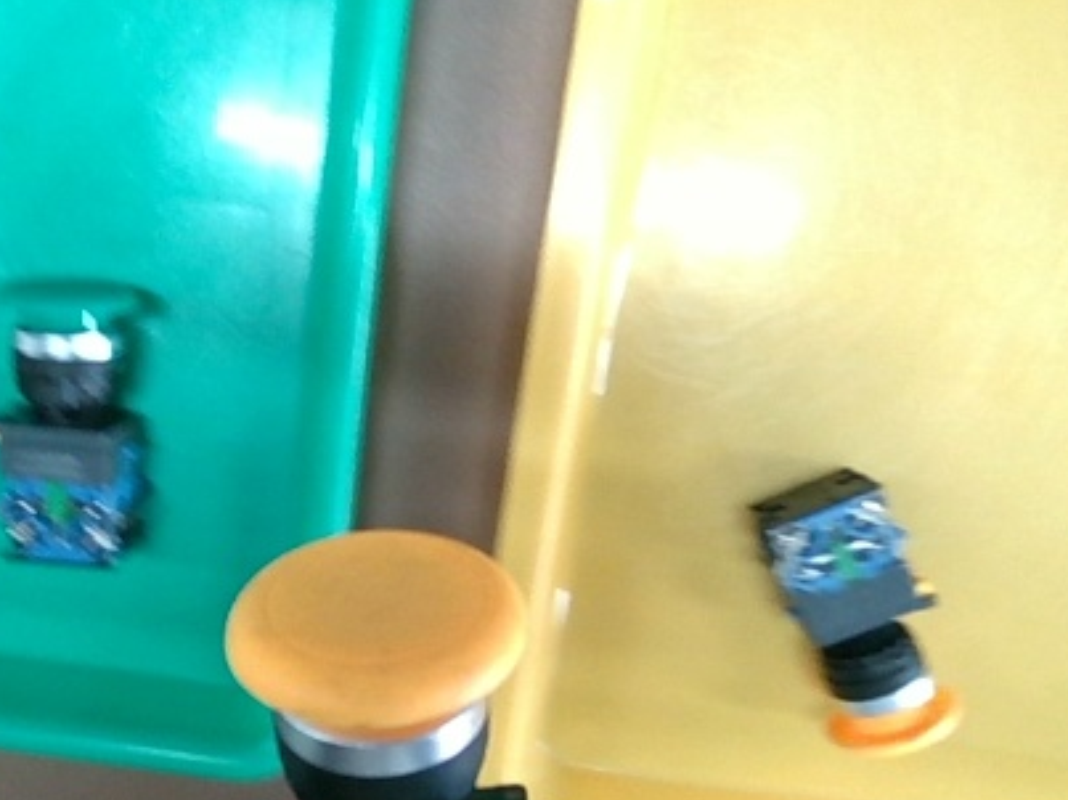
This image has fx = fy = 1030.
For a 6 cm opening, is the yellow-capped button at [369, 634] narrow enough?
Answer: yes
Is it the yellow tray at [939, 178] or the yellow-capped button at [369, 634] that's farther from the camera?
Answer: the yellow tray
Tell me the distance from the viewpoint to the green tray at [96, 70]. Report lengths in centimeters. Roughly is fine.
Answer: roughly 28 cm
